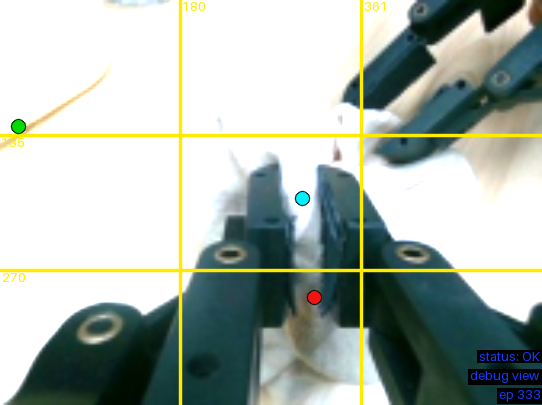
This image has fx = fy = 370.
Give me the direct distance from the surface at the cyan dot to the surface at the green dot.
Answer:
0.121 meters
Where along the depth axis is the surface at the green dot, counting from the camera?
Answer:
0.144 meters
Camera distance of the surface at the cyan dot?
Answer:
0.096 meters
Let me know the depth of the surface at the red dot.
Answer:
0.090 meters
